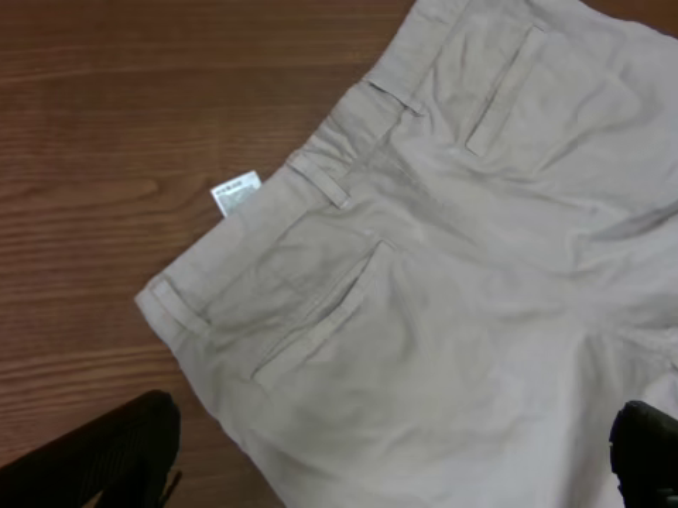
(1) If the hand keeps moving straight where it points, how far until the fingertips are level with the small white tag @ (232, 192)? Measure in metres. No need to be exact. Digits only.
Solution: 0.27
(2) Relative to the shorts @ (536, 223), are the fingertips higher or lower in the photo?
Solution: lower
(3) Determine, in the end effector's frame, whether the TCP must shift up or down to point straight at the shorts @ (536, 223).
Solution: down
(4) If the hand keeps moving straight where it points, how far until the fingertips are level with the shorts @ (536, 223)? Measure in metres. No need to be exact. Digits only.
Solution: 0.29
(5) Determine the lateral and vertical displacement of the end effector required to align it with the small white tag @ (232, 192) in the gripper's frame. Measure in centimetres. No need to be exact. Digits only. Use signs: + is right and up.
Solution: (-13, -4)
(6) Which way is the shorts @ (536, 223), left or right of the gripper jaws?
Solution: right
